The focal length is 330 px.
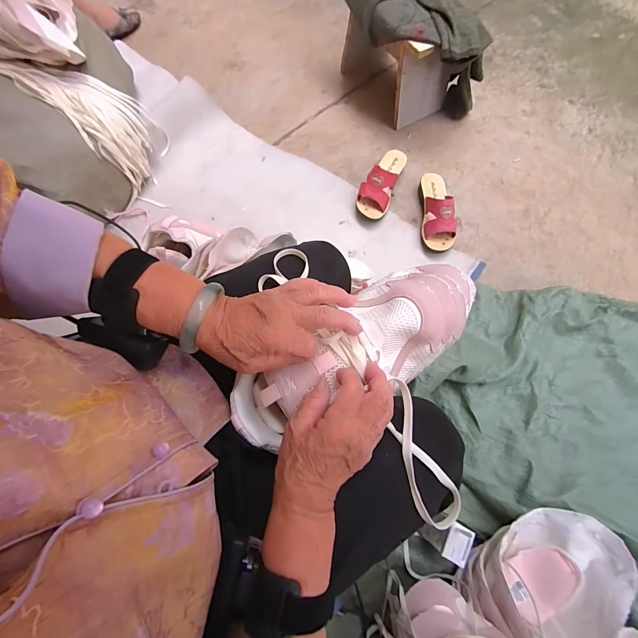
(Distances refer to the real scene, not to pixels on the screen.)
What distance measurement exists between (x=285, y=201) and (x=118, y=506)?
2.711 feet

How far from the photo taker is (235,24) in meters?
1.124

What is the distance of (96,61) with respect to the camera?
0.941 metres

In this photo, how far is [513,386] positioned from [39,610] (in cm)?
80.3

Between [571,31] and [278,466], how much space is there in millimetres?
1612

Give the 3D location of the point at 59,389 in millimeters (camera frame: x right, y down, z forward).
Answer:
(-170, 46, 216)

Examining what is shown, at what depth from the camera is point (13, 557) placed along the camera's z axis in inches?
6.27

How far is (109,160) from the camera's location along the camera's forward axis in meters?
0.793

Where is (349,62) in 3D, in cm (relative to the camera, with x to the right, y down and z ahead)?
(9.2, -78.7, 101.2)

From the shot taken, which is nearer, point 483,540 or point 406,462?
point 406,462

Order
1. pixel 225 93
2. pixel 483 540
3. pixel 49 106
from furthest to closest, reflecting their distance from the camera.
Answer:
pixel 225 93, pixel 49 106, pixel 483 540

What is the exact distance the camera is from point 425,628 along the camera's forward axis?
0.479m

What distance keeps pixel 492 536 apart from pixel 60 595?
0.662m

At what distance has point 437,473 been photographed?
0.315 meters

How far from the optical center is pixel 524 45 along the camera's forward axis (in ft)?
3.553

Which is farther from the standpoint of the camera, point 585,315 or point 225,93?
point 225,93

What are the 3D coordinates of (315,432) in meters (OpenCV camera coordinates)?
(-0.003, 0.089, 0.259)

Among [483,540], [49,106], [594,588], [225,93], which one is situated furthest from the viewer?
[225,93]

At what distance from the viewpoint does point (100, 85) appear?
2.651 ft

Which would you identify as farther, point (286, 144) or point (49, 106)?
point (286, 144)

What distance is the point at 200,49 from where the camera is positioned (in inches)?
43.22

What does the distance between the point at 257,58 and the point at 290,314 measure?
1.179m

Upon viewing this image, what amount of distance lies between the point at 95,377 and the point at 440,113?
44.35 inches
